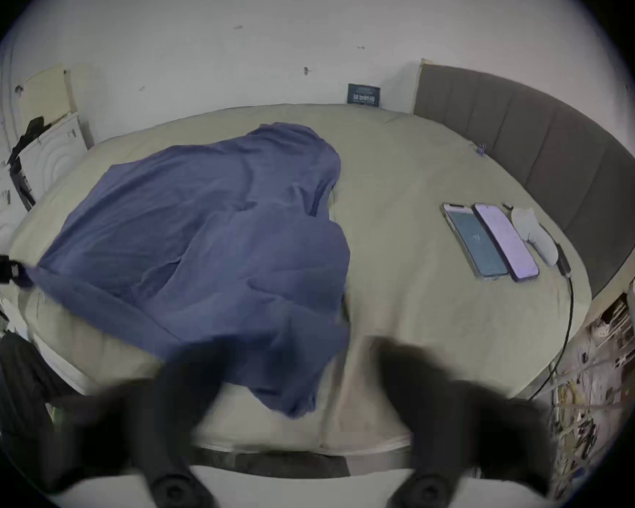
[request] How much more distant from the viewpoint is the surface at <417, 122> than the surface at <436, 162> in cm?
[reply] 23.5
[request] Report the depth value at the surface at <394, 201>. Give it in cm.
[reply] 28.9
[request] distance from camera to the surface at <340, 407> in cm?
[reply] 13.6
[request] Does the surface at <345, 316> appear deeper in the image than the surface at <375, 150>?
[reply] No
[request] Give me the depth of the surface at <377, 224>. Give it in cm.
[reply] 25.6
